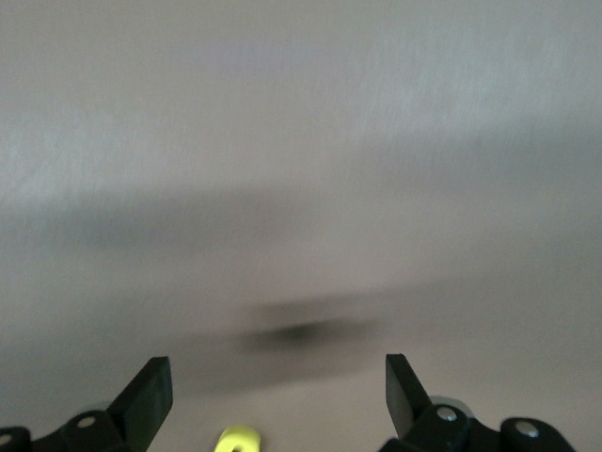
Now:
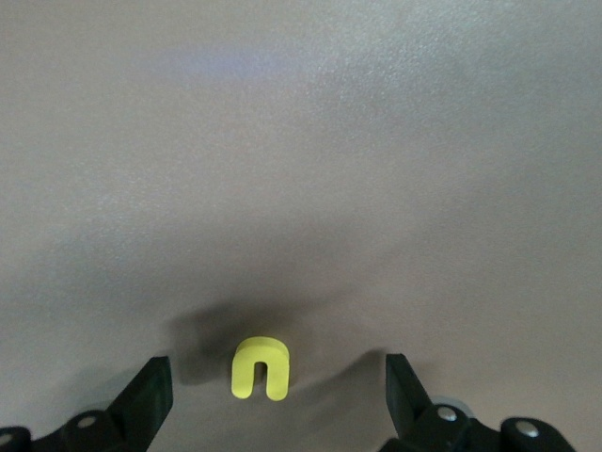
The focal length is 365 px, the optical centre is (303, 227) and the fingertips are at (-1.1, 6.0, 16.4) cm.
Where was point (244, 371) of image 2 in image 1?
[223, 449]
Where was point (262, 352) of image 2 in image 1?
[242, 439]
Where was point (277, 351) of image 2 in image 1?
[252, 439]
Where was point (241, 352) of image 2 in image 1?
[224, 438]
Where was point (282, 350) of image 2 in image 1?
[256, 439]
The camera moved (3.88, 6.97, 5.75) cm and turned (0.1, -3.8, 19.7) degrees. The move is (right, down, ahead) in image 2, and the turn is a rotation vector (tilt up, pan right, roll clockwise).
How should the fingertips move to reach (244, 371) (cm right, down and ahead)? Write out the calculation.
In image 1: (223, 449)
Lens distortion: small
With the camera's turn undone = (223, 449) rotated by (-0.1, 3.8, -19.7) degrees = (326, 459)
Parallax in y = 459 - 371 = 88 px
Pixels from centre = 459 - 227 = 232 px
Depth = (focal length * move down - pixels from centre * move ahead) / parallax = (365 * 6.97 - 232 * 5.75) / 88 = (2544.05 - 1334) / 88 = 1210.05 / 88 = 13.8 cm
Right of the camera = (x - centre x) * depth / focal length = (244 - 303) * 13.8 / 365 = -2.2 cm
Down from the camera = (y - centre y) * depth / focal length = (371 - 227) * 13.8 / 365 = 5.4 cm
Offset = (right, down, depth) - fingertips = (-2.2, 5.4, 13.8) - (-1.1, 6.0, 16.4) = (-1.1, -0.6, -2.6) cm
Would closing now pinch that exact spot? yes
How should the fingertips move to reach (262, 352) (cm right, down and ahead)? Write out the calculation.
In image 1: (242, 439)
Lens distortion: small
With the camera's turn undone = (242, 439) rotated by (-0.1, 3.8, -19.7) degrees = (341, 443)
Parallax in y = 443 - 352 = 91 px
Pixels from centre = 443 - 227 = 216 px
Depth = (focal length * move down - pixels from centre * move ahead) / parallax = (365 * 6.97 - 216 * 5.75) / 91 = (2544.05 - 1242) / 91 = 1302.05 / 91 = 14.3 cm
Right of the camera = (x - centre x) * depth / focal length = (262 - 303) * 14.3 / 365 = -1.6 cm
Down from the camera = (y - centre y) * depth / focal length = (352 - 227) * 14.3 / 365 = 4.9 cm
Offset = (right, down, depth) - fingertips = (-1.6, 4.9, 14.3) - (-1.1, 6.0, 16.4) = (-0.5, -1.1, -2.1) cm
Would closing now pinch that exact spot? maybe
